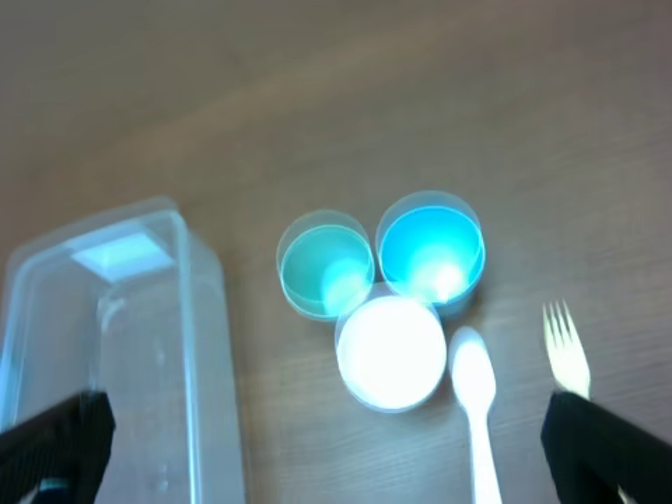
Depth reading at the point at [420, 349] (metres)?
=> 0.316
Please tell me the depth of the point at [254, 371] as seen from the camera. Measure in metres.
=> 0.426
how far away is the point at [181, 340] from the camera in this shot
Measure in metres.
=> 0.460
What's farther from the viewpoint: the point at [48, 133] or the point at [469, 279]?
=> point at [48, 133]
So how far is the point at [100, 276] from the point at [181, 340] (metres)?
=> 0.111
